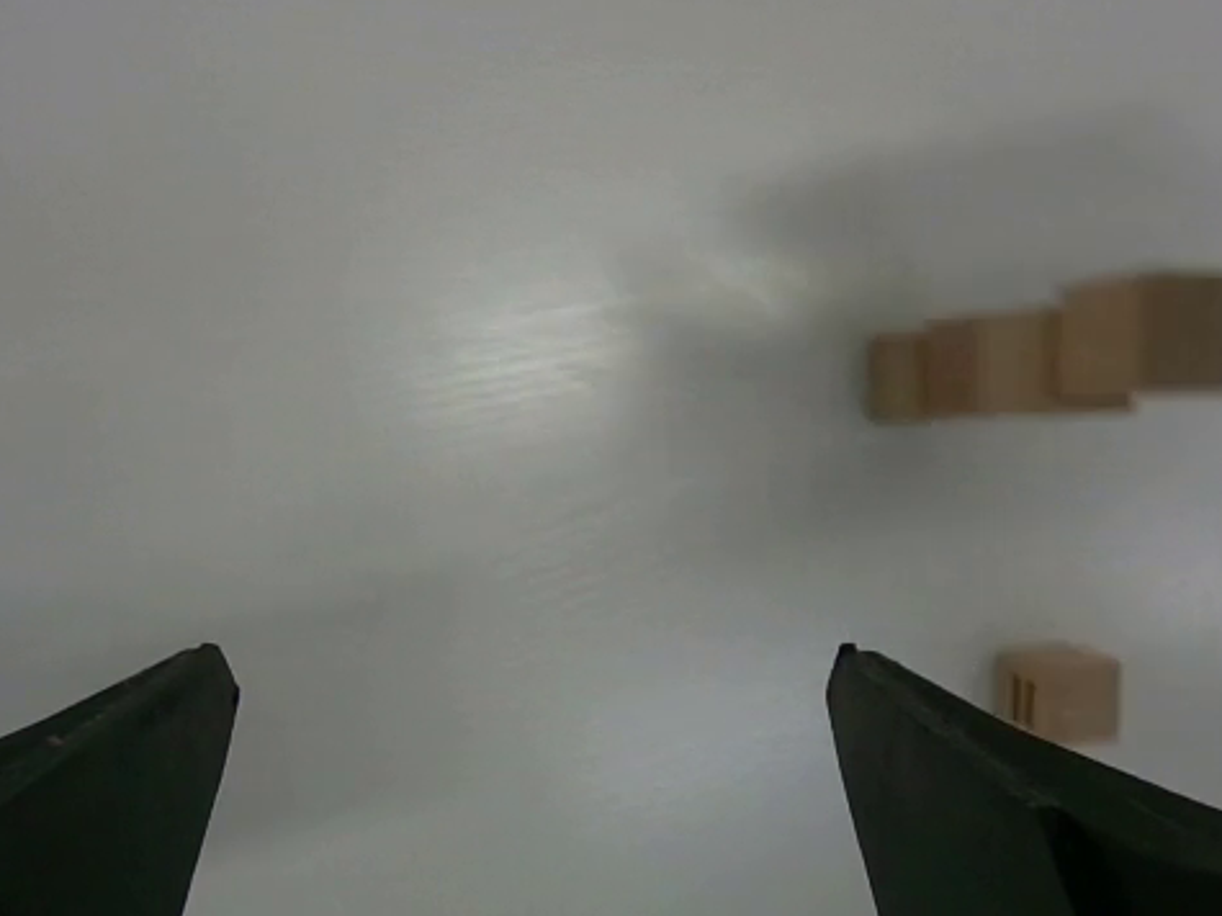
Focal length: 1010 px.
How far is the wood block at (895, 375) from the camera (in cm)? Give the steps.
True size ~ 2.9 cm
Opposite edges: (895, 335), (895, 420)
Apparent size = 420 - 335 = 85 px
Distance from the camera = focal length * true size / apparent size = 1010 * 2.9 / 85 = 34.5 cm
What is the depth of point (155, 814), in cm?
12.3
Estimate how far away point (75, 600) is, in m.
0.295
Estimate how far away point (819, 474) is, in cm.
35.3
